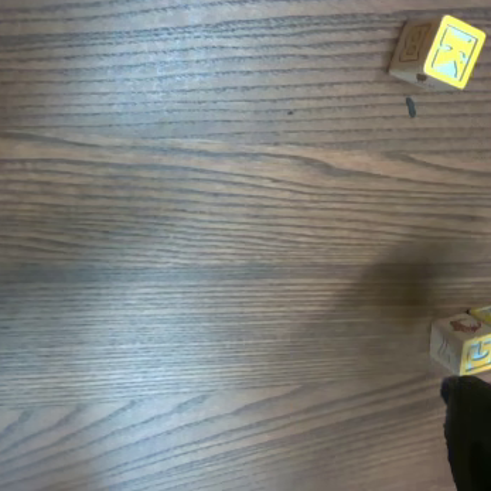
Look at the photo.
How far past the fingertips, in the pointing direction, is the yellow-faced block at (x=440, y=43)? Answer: Approximately 18.3 centimeters
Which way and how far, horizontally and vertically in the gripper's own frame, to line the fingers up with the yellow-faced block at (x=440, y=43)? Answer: Right 12.3 centimeters and up 5.9 centimeters
